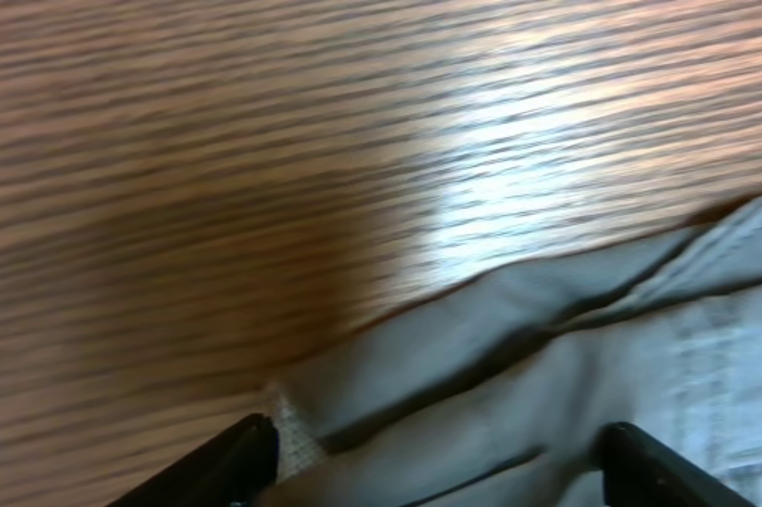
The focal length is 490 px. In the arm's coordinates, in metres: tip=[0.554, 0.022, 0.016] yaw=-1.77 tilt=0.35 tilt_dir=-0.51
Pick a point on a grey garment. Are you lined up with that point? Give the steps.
Grey garment: pixel (722, 333)
Spot straight below the gripper: (434, 414)
Error right in the image ≈ 0.068 m
Error up in the image ≈ 0.017 m
Image right, in the arm's axes = (cos(yaw), sin(yaw)) = (cos(-1.77), sin(-1.77)) = (-0.198, -0.980)
Image up, in the arm's axes = (-sin(yaw), cos(yaw)) = (0.980, -0.198)
Move = error right · image right + error up · image up = 0.068 · (-0.198, -0.980) + 0.017 · (0.980, -0.198) = (0.003, -0.070) m
Target = tip + move = (0.554, 0.022) + (0.003, -0.070) = (0.557, -0.048) m
Distance to move = √(0.003² + (-0.070)²) = 0.070 m
Lined up (within 0.02 m)? 0.070 ≥ 0.02, so no
